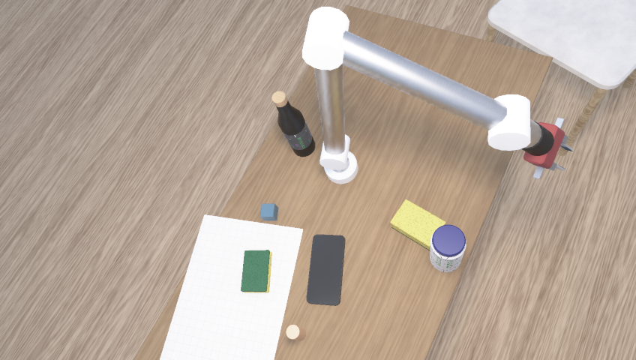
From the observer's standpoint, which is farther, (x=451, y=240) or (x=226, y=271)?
(x=226, y=271)

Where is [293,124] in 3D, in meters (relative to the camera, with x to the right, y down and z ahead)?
(-0.055, -0.126, 1.020)

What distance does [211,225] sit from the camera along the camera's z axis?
1.133 m

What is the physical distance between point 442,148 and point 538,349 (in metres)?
0.815

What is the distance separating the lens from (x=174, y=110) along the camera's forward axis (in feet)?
6.991

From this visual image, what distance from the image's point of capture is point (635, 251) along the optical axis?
4.886ft

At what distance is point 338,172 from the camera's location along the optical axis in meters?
1.078

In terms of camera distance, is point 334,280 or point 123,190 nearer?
point 334,280

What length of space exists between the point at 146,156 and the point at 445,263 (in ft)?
5.184

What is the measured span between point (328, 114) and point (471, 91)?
0.258m

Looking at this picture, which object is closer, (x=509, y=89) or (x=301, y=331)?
(x=301, y=331)

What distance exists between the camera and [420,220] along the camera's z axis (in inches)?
38.92

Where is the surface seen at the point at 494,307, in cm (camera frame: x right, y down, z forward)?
(59.1, 42.5, 151.2)

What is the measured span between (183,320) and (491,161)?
805mm

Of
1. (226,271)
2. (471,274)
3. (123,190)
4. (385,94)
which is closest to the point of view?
(226,271)

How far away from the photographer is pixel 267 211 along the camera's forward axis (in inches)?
42.50

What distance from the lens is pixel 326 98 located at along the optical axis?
30.74 inches

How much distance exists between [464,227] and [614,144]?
1015 mm

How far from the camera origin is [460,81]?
3.761 feet

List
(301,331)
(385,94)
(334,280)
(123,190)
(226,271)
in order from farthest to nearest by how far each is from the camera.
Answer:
(123,190) → (385,94) → (226,271) → (334,280) → (301,331)

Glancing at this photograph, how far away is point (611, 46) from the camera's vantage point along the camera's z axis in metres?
1.292

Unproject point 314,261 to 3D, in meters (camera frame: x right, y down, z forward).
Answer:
(-0.008, 0.186, 1.033)

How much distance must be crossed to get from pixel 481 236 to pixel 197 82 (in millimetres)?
1451
